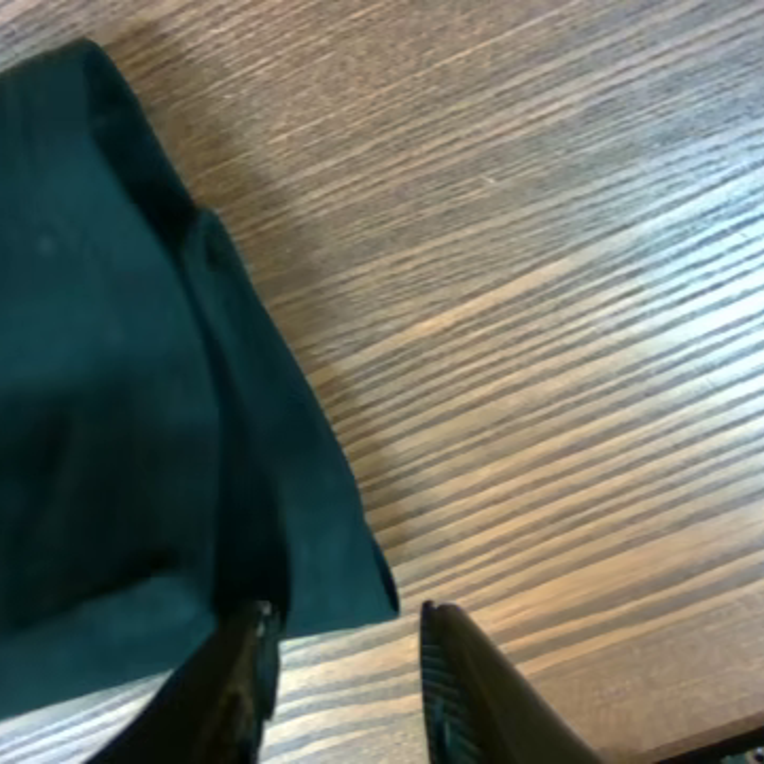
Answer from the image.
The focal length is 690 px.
1. If the gripper moves 4 cm in the direction it points, is it still short of the dark fabric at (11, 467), or not? True or false?
True
2. Give the lateral move that would center the gripper on the dark fabric. In centimeters, please. No need to be exact. Leave out the unit. Positive means right.
-9
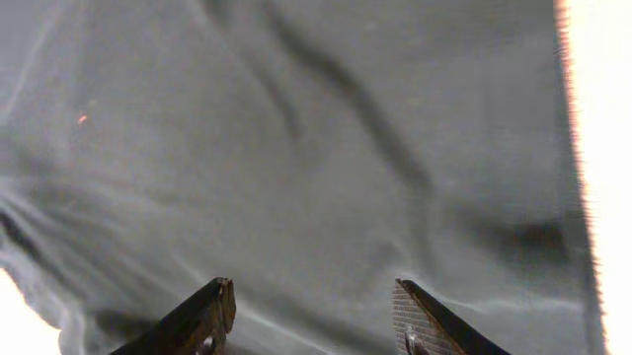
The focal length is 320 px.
3. If the gripper moves 6 cm in the direction it points, is it still short of the garment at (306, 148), or not? True or false?
True
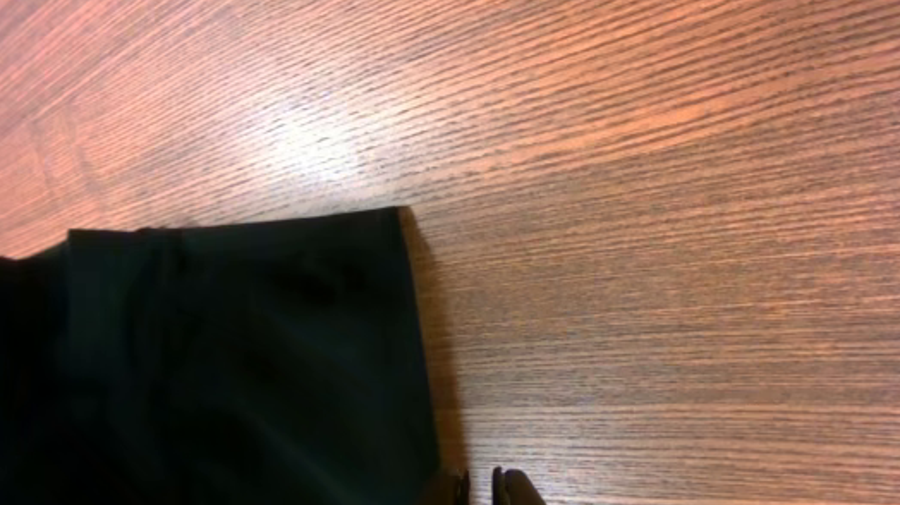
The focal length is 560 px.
4. If the gripper moves 8 cm in the direction it points, is it still short of the dark fabric at (184, 401), or not? True or false?
True
